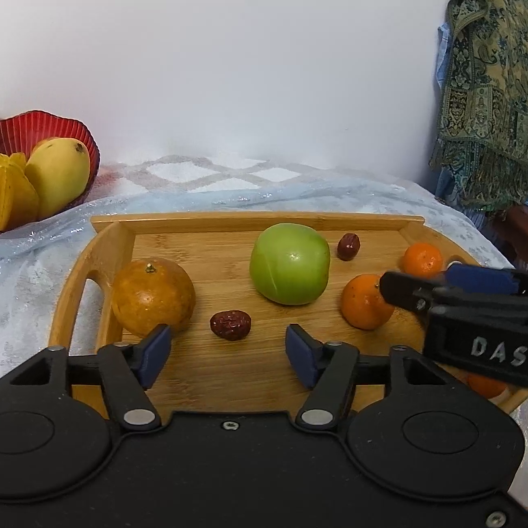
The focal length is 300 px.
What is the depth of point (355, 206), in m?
0.40
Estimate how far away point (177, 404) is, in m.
0.16
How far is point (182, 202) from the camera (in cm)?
33.2
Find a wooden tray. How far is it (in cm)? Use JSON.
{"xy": [207, 373], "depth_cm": 17.8}
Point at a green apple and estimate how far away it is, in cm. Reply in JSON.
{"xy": [291, 255], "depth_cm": 19.5}
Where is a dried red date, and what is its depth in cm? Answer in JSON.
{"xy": [232, 325], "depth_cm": 18.9}
